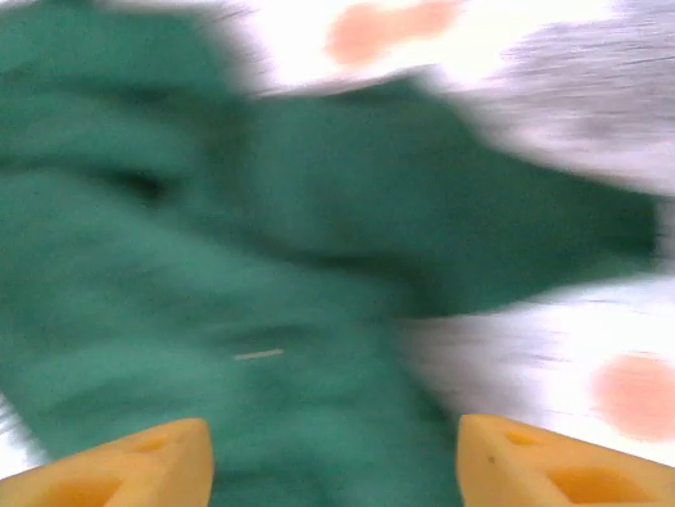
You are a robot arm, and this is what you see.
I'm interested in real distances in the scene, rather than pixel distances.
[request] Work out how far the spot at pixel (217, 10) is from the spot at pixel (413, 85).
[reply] 138 mm
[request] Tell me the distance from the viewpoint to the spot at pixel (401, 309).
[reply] 213 mm
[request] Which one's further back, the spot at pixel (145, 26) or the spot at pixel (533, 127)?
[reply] the spot at pixel (145, 26)
